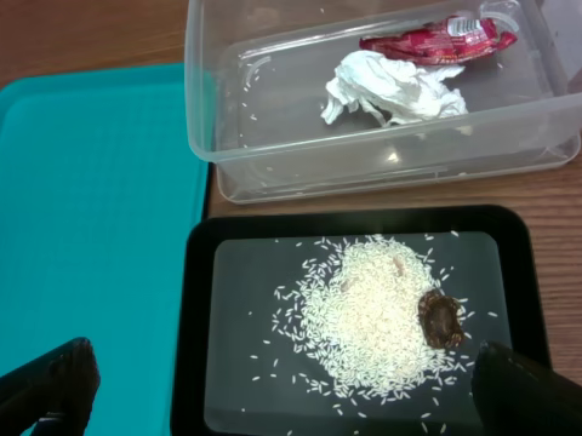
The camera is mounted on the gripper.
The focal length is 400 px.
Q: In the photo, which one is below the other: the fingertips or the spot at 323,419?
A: the spot at 323,419
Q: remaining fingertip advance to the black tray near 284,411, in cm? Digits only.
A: 15.3
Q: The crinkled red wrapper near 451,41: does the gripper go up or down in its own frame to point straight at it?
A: up
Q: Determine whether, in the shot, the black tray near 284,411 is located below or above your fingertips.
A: below
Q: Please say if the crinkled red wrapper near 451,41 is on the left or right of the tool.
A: right
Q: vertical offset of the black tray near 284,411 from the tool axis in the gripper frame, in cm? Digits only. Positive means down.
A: 20.6
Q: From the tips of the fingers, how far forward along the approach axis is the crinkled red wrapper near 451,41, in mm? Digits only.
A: 323
